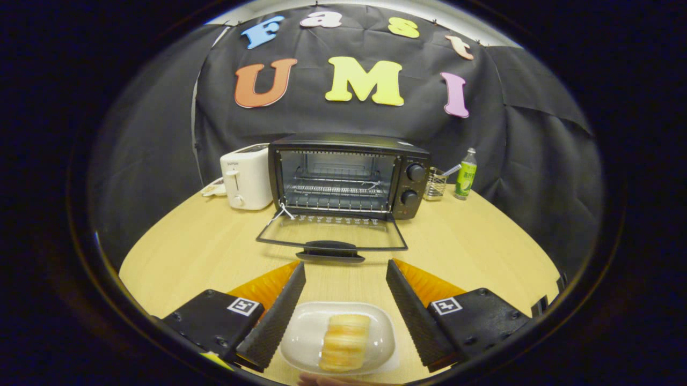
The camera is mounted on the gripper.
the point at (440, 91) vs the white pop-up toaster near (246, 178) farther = the point at (440, 91)
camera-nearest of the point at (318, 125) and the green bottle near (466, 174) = the green bottle near (466, 174)
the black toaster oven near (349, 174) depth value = 553 mm
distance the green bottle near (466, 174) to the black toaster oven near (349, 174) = 408 mm
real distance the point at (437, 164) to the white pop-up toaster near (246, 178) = 794 mm
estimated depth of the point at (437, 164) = 757 mm
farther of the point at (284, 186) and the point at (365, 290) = the point at (284, 186)
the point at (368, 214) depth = 396 mm
